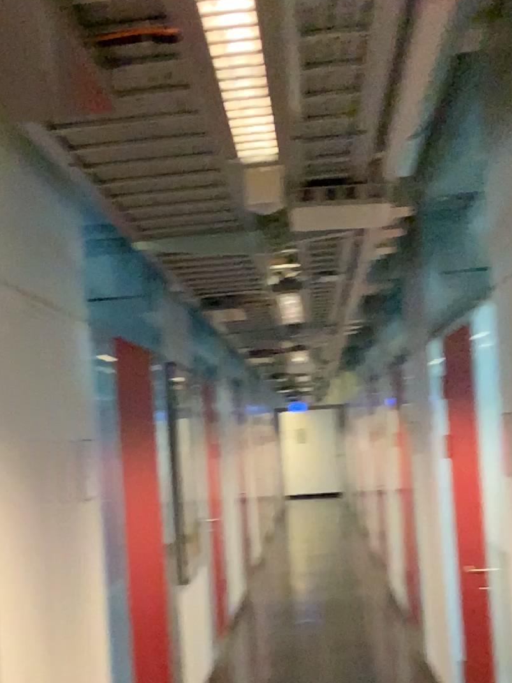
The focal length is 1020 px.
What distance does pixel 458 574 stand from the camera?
4.34 meters

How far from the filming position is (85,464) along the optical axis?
3.85 meters

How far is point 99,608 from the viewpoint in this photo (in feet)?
13.1

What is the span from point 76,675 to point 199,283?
1680 millimetres

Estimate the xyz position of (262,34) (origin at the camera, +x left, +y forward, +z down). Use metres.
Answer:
(-0.01, 1.53, -0.45)

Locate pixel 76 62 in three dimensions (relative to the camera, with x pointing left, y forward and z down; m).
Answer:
(0.28, 1.61, -0.43)

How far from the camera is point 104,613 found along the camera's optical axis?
4.07 meters

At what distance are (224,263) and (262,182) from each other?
4.20 ft

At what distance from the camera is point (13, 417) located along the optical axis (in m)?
2.97

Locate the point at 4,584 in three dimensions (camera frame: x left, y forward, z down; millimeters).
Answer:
(675, 2674, 650)

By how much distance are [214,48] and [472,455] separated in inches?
107

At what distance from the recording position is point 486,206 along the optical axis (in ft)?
10.7

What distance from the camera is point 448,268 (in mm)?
3830

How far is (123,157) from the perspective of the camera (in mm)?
2328

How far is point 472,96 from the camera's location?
11.3 feet
